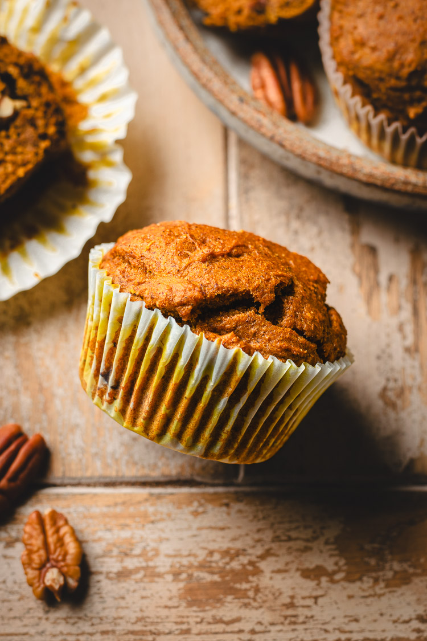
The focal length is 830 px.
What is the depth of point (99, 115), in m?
0.267
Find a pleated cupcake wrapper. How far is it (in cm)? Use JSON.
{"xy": [189, 380], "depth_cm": 20.5}
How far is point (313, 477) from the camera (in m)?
0.257
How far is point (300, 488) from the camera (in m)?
0.256
